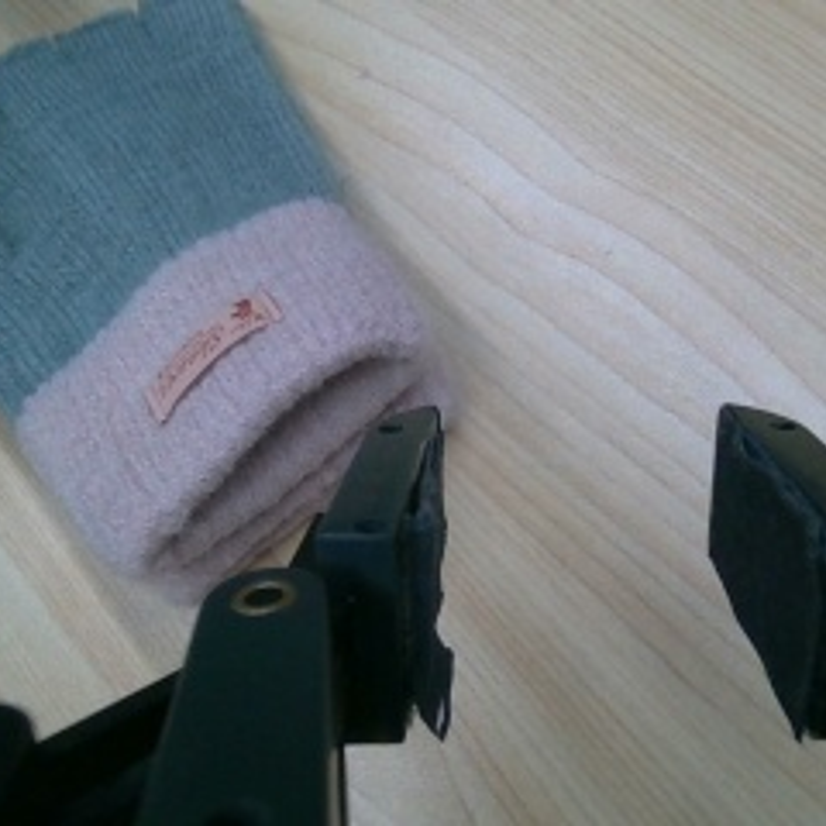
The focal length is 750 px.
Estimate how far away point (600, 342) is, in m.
0.187
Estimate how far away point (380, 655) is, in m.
0.073
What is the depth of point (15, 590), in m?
0.173
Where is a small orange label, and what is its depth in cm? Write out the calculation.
Pixel: (256, 311)
Edges: (148, 404), (270, 297)
Size in the image = √((270 - 148)² + (404 - 297)²) = 162 px
Real size ≈ 3.2 cm
Distance from the camera = focal length · real size / size in the image = 750 · 3.2 / 162 = 14.8 cm
